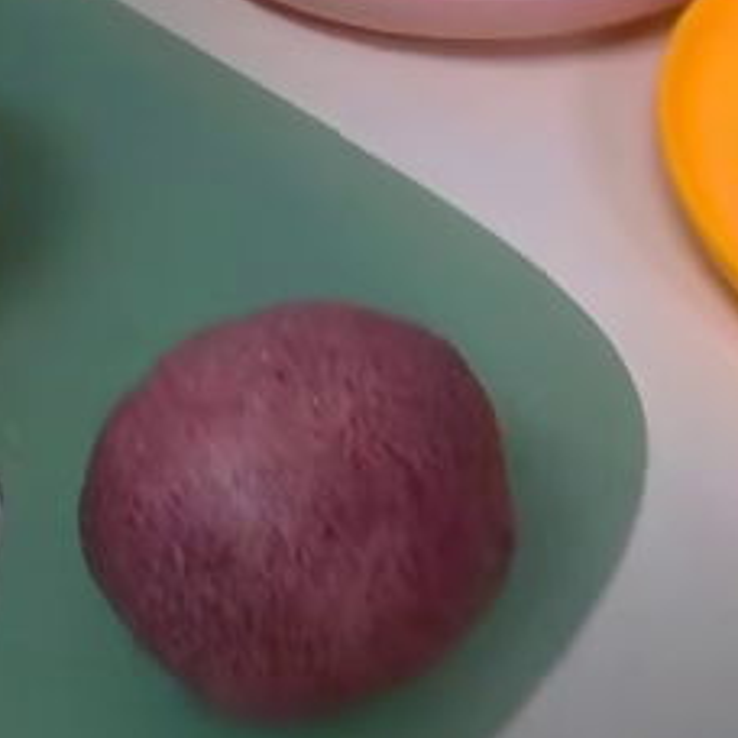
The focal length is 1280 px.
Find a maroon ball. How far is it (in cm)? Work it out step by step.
Location: (299, 503)
Endpoints: (102, 591), (499, 424)
Size in pixels = √((499 − 102)² + (591 − 424)²) = 431 px
Physical size ≈ 6.2 cm
Depth = focal length × physical size ÷ size in pixels = 1280 × 6.2 ÷ 431 = 18.4 cm
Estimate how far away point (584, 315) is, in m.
0.264
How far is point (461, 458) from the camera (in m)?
0.179
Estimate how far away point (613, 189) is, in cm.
29.3
